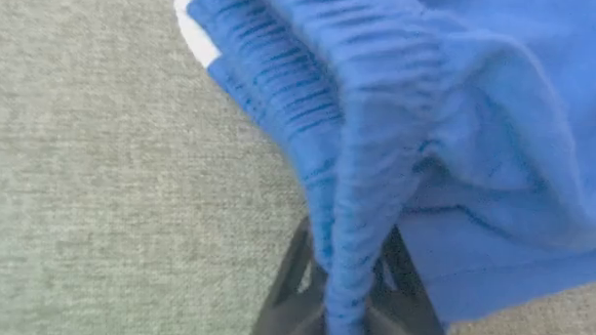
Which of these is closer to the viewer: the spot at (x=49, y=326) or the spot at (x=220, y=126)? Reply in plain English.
Closer: the spot at (x=49, y=326)
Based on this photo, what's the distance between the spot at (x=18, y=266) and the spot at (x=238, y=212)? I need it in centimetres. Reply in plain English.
Around 4.5 cm.
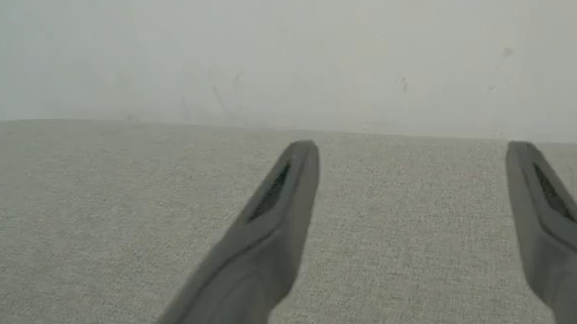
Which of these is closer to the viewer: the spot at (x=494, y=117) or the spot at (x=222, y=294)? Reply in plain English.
Closer: the spot at (x=222, y=294)
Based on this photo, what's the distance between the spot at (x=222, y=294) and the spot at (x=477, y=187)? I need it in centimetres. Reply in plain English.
Around 31.8 cm.
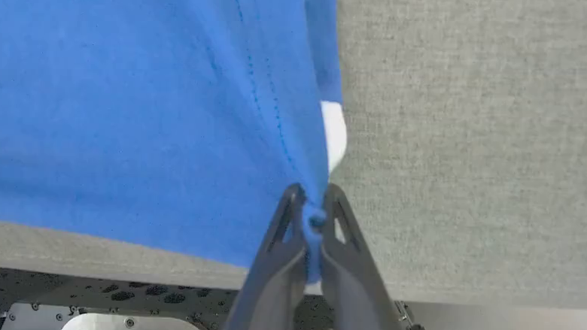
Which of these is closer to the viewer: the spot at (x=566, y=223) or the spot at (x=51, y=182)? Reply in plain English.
Closer: the spot at (x=566, y=223)
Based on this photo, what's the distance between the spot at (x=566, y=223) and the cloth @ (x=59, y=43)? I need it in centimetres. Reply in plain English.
Around 18.8 cm.
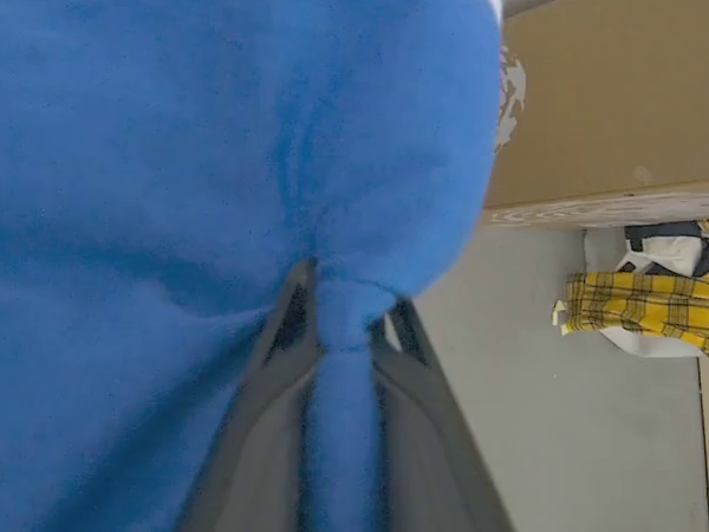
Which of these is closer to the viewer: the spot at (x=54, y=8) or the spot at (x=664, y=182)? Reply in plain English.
Closer: the spot at (x=54, y=8)
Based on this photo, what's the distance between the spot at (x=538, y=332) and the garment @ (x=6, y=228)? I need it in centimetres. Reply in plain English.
Around 106.2 cm.
